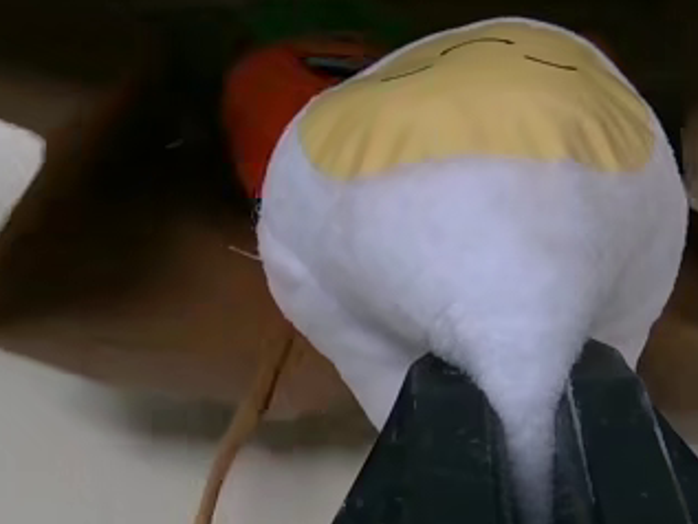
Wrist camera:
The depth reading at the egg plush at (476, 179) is 9 centimetres.
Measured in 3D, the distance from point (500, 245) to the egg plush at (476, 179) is 1 centimetre.
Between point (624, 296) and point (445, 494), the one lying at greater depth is point (624, 296).
